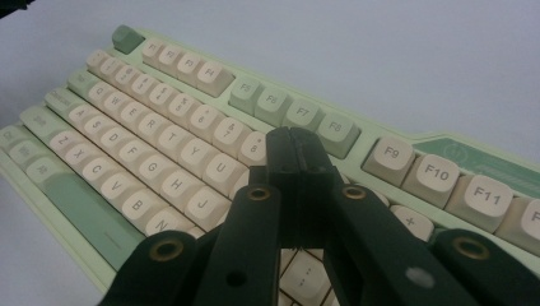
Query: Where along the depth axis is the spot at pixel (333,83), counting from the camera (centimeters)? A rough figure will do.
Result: ~20 centimeters
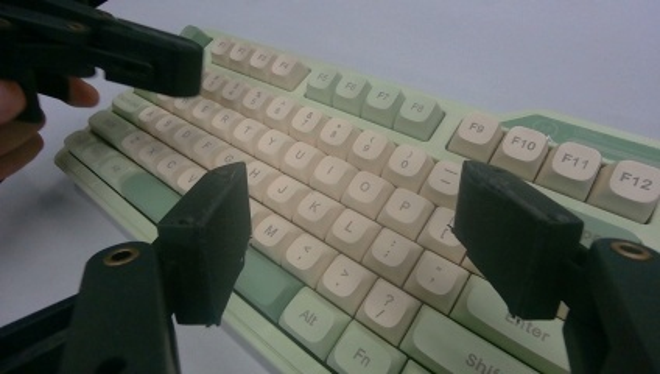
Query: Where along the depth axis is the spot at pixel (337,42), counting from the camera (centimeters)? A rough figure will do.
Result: ~26 centimeters
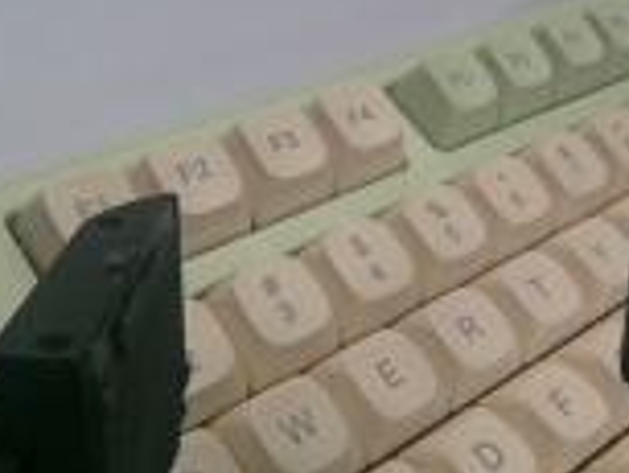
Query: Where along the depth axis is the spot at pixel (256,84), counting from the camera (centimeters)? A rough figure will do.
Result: ~23 centimeters
